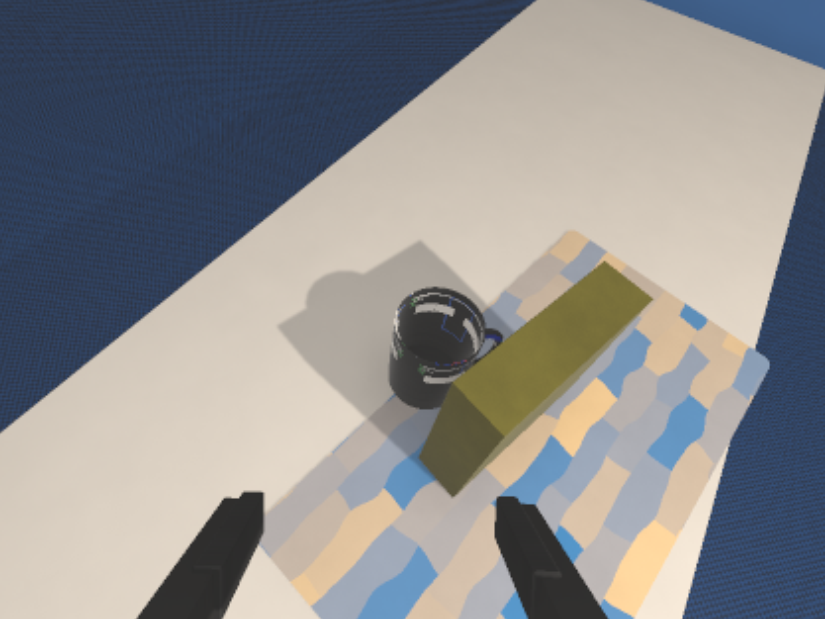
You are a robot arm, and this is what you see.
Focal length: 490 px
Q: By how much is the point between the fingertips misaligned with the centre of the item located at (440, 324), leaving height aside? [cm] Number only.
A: 21
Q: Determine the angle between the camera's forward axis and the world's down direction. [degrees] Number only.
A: 35
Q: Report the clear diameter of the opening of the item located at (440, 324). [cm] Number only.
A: 8
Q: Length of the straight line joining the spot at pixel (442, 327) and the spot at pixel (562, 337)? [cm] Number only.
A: 17
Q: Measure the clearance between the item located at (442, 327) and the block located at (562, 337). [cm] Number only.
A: 2
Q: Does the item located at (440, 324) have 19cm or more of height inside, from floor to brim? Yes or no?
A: No
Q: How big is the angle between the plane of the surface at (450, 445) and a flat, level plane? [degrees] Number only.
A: 90
